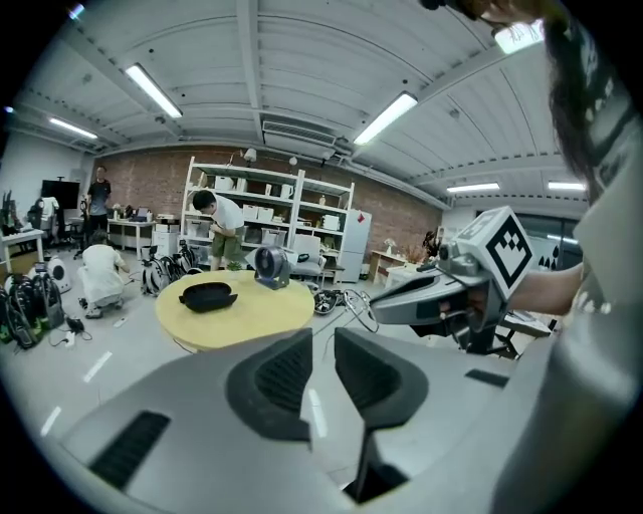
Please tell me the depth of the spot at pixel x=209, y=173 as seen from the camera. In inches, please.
Looks like 88.1 in.
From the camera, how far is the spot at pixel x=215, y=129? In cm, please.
215.9 cm, roughly.
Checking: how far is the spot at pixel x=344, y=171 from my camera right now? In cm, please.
That's 316.5 cm.
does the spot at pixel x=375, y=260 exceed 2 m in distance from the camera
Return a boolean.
True
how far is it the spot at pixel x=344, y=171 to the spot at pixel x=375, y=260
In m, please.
Close to 2.193 m.
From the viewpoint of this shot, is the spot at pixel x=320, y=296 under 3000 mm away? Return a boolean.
True
